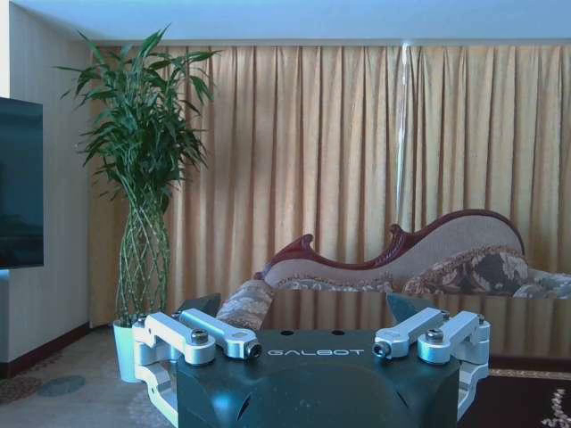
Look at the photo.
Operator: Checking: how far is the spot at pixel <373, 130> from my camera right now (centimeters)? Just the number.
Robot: 274
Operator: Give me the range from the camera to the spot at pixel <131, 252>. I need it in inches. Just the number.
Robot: 84
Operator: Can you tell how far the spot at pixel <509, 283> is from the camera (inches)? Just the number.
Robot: 74
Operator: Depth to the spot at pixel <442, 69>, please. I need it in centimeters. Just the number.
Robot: 273
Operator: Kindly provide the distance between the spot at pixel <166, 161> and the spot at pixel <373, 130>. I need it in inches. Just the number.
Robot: 62
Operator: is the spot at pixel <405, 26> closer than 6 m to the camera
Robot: yes
